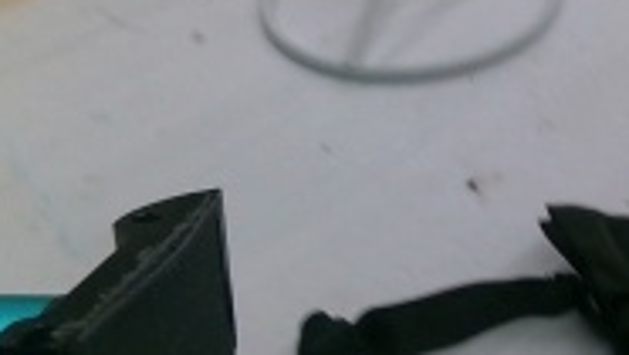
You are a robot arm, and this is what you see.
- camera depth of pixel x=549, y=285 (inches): 8.0
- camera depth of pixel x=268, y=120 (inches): 11.6
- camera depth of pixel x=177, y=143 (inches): 11.6
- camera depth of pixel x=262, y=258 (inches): 9.6
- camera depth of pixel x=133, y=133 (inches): 11.9
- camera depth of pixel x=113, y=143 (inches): 11.8
